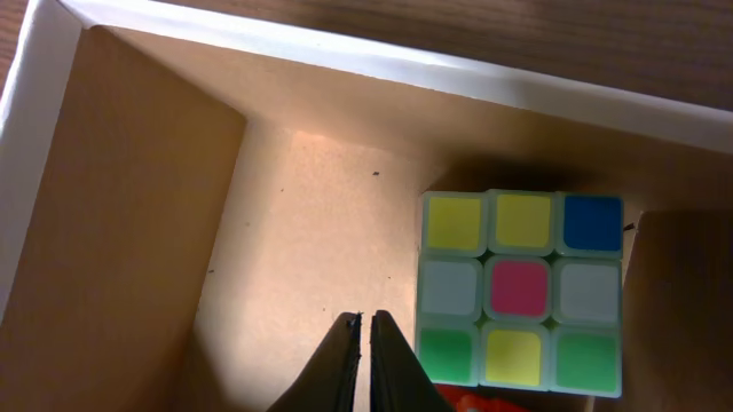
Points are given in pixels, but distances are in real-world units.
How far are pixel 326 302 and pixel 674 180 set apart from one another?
13.2 centimetres

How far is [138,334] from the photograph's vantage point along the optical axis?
0.455 ft

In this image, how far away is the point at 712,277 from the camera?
0.369 ft

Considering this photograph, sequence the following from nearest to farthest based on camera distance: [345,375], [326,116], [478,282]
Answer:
[345,375]
[478,282]
[326,116]

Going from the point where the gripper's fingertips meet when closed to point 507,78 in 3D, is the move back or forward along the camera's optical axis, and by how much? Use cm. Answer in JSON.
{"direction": "back", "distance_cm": 2.5}

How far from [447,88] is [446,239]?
47 millimetres

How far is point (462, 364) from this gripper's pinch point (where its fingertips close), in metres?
0.03

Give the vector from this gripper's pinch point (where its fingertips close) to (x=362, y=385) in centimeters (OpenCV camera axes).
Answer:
(0.0, 4.5, 6.9)

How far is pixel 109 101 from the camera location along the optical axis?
3.89 inches

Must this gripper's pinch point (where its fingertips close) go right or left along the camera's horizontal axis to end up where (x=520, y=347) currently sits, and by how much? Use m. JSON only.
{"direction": "right", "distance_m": 0.045}

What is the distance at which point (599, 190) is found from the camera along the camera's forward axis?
0.437 feet

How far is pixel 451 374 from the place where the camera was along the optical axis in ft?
0.35

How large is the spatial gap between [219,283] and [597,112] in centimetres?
16.4

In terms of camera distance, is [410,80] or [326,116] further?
[326,116]

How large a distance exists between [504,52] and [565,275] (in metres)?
0.11

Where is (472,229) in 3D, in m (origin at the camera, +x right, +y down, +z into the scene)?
(0.031, 0.007, 0.107)

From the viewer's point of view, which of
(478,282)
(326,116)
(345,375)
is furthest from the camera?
(326,116)

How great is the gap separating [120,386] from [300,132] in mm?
124

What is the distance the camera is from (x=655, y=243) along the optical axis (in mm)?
141

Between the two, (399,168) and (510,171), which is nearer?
(510,171)

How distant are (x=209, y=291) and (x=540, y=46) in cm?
18.9

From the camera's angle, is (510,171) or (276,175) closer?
(510,171)

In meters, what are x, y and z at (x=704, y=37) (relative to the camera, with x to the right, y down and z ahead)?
(0.144, -0.071, 0.156)

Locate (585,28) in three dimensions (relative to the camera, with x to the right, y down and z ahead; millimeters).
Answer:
(98, -78, 162)

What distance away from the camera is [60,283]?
0.10m

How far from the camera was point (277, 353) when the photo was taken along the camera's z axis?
170 millimetres

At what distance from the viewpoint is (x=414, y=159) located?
0.550 ft
